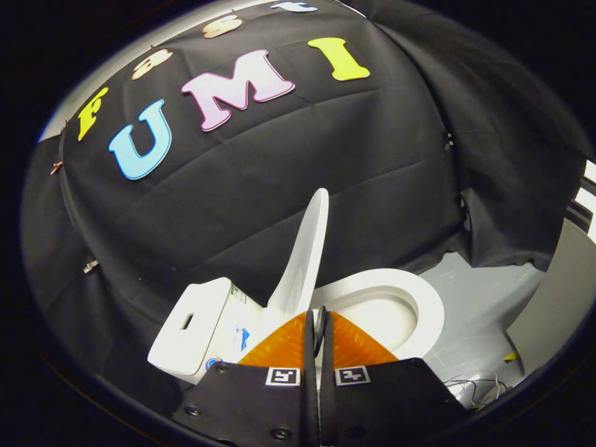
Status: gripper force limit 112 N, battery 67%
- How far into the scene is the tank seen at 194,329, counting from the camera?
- About 35.5 centimetres
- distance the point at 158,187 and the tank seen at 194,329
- About 58.9 centimetres
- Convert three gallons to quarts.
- 12 quarts
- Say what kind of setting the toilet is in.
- An indoor area with black cloth backdrops and a grey floor
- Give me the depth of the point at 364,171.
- About 69.4 centimetres
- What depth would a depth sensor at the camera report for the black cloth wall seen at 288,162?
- About 66.4 centimetres
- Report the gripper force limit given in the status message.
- The gripper force limit is 112 N.
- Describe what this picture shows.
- A wide-angle view past a gripper with orange fingers shows a white toilet with its lid up, in front of a black cloth backdrop with colourful letters spelling "Fast UMI".
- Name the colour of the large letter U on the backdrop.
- Light blue
